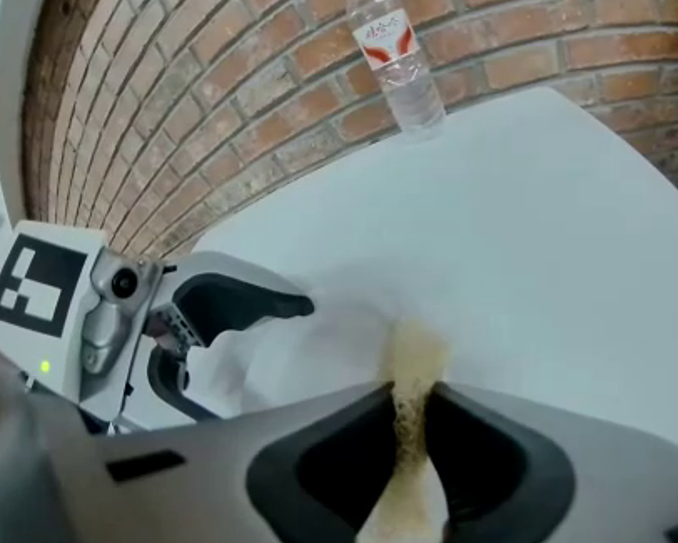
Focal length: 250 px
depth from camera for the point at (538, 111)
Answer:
The camera is 7.7 inches from the point at (538, 111).
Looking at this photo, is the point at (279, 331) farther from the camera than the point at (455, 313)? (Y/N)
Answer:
Y
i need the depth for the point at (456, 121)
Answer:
I'd say 11.0 inches.
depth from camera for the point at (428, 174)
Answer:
The depth is 9.3 inches.
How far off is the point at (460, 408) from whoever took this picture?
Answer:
That's 3.0 inches.
